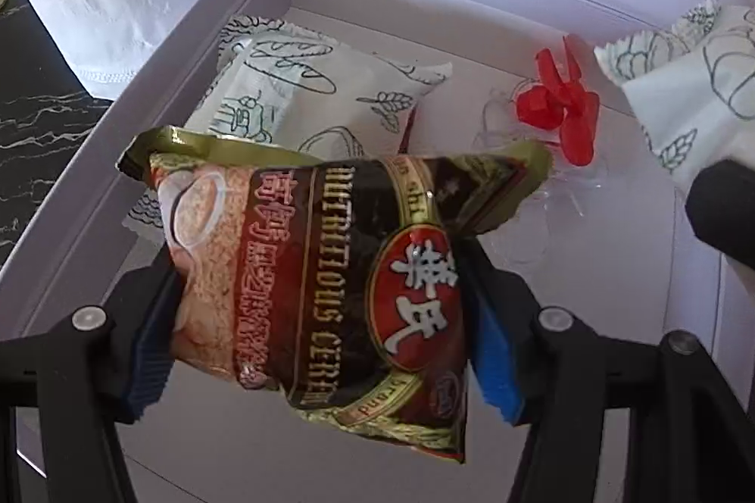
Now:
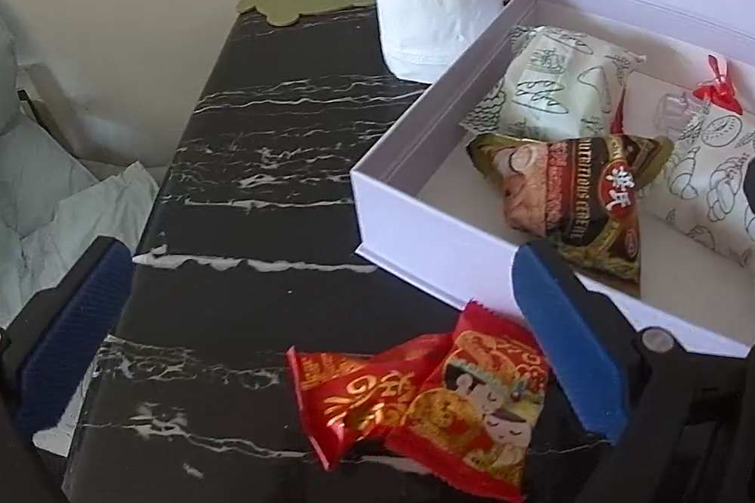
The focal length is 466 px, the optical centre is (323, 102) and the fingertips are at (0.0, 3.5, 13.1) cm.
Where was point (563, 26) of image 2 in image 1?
[315, 9]
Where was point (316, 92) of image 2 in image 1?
[1, 131]
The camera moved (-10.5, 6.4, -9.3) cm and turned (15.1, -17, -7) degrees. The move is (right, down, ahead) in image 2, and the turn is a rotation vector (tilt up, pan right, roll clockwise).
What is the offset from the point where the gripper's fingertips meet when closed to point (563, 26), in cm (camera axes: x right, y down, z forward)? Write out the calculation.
Same point in image 1: (315, 9)
Lens distortion: too large to triangulate
Estimated depth ~ 30.8 cm
Right of the camera ~ 17.7 cm
Down from the camera ~ -5.6 cm
Offset = (right, down, depth) - fingertips = (17.7, -5.6, 30.8) - (0.0, 3.5, 13.1) = (17.7, -9.1, 17.7) cm
Between the fingers? no
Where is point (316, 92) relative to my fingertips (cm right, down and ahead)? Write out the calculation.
Same point in image 1: (1, 131)
Lens distortion: too large to triangulate
Estimated depth ~ 33.1 cm
Right of the camera = (x - centre x) * depth / focal length = (316 - 323) * 33.1 / 466 = -0.5 cm
Down from the camera = (y - centre y) * depth / focal length = (92 - 102) * 33.1 / 466 = -0.7 cm
Offset = (right, down, depth) - fingertips = (-0.5, -0.7, 33.1) - (0.0, 3.5, 13.1) = (-0.5, -4.2, 20.0) cm
Between the fingers? no
